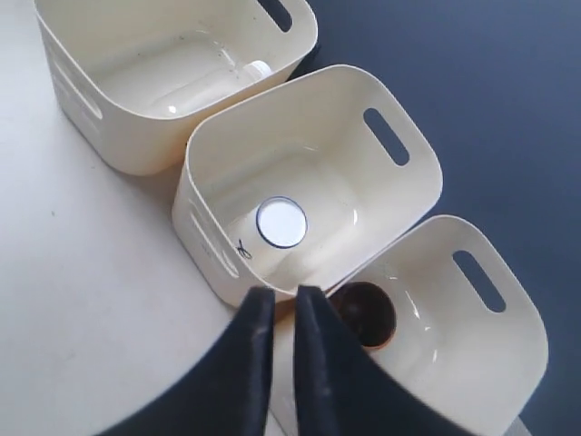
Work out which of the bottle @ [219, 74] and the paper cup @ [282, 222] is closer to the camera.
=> the paper cup
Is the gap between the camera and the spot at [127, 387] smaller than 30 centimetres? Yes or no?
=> no
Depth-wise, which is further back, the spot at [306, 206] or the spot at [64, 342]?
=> the spot at [306, 206]
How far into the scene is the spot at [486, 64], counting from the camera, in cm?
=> about 68.8 centimetres
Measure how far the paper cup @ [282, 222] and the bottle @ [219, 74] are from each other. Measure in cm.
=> about 24.0 centimetres
